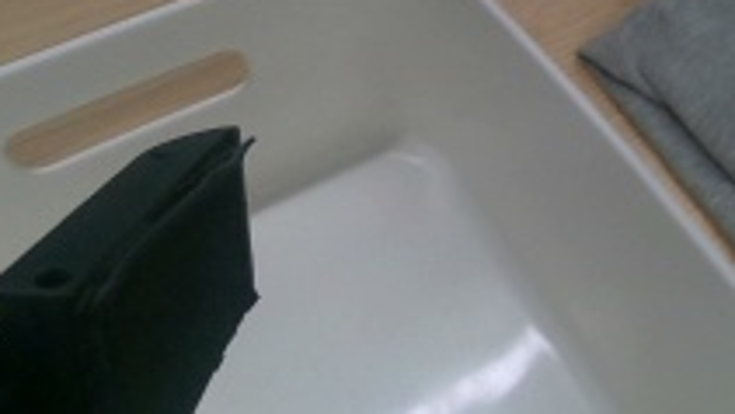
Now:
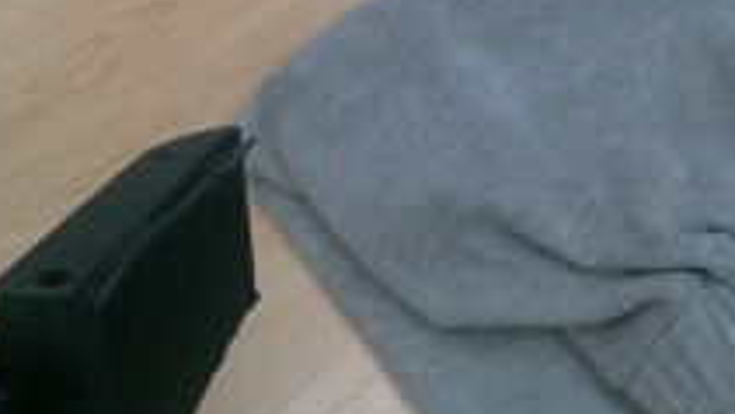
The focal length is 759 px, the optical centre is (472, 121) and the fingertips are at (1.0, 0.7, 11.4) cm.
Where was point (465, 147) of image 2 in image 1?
out of view
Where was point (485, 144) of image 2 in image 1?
out of view
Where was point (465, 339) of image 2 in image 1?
out of view
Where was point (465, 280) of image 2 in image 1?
out of view
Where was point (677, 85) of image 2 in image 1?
out of view
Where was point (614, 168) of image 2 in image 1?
out of view
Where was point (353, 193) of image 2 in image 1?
[708, 99]
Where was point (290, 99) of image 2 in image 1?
[655, 25]
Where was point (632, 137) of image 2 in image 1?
out of view
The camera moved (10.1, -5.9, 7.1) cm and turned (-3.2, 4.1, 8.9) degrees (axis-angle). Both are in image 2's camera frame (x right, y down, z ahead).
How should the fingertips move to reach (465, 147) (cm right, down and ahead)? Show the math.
Match in image 1: out of view, so can't triangulate
Depth ≈ 22.4 cm
Right of the camera = (x − centre x) × depth / focal length = (465 − 472) × 22.4 / 759 = -0.2 cm
Down from the camera = (y − centre y) × depth / focal length = (147 − 121) × 22.4 / 759 = 0.8 cm
Offset = (right, down, depth) − fingertips = (-0.2, 0.8, 22.4) − (1.0, 0.7, 11.4) = (-1.2, 0.1, 11.0) cm
If I closed now, would that point be between the fingertips? no
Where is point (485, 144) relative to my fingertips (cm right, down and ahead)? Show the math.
Match in image 1: out of view, so can't triangulate
Depth ≈ 22.5 cm
Right of the camera = (x − centre x) × depth / focal length = (485 − 472) × 22.5 / 759 = 0.4 cm
Down from the camera = (y − centre y) × depth / focal length = (144 − 121) × 22.5 / 759 = 0.7 cm
Offset = (right, down, depth) − fingertips = (0.4, 0.7, 22.5) − (1.0, 0.7, 11.4) = (-0.6, 0.0, 11.1) cm
If I closed now, would that point be between the fingertips? no
